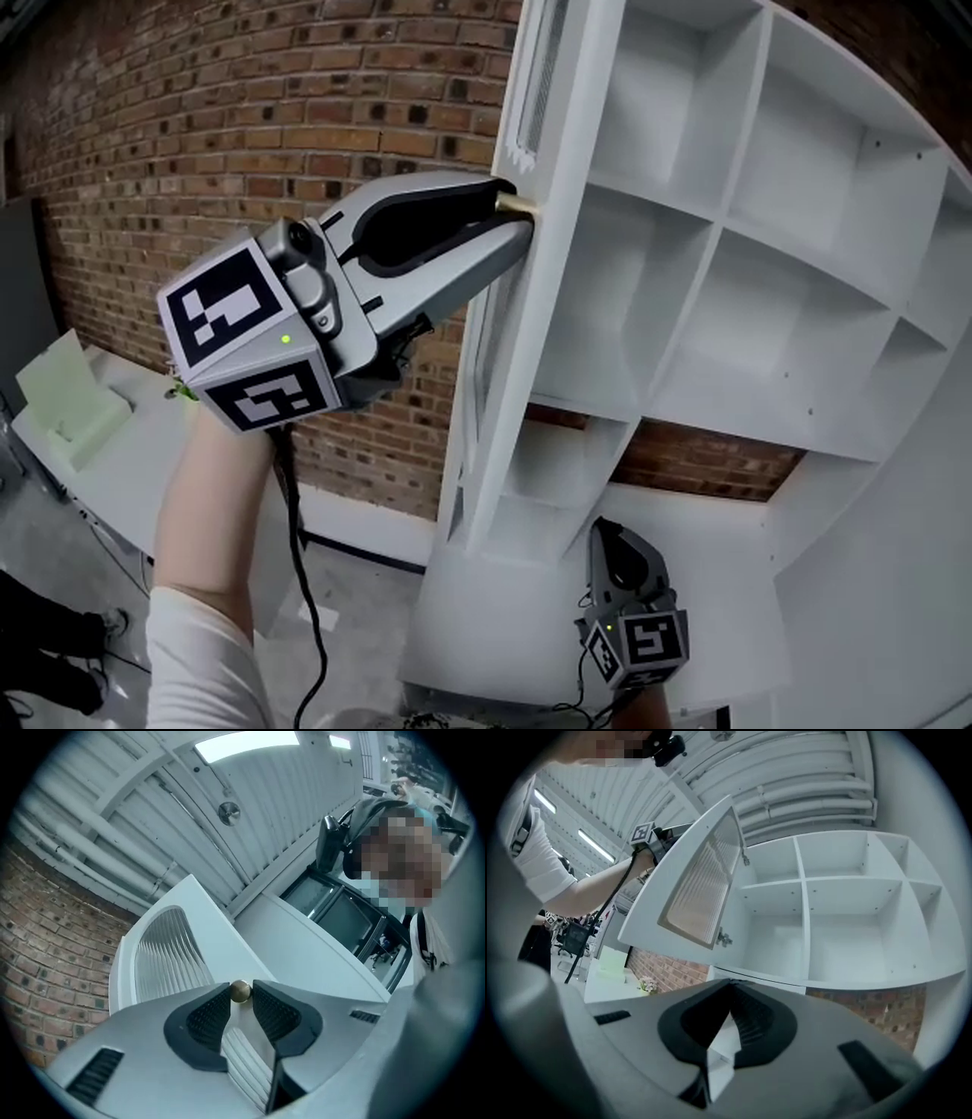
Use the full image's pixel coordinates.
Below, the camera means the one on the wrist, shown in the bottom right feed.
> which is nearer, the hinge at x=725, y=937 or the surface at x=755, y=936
hinge at x=725, y=937
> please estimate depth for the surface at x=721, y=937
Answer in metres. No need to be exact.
0.41
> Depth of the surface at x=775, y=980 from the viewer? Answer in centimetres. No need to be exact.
26
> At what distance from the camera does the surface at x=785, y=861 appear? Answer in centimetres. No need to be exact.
59
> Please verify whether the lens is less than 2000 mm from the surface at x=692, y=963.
yes
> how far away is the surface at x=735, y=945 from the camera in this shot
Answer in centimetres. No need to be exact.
49
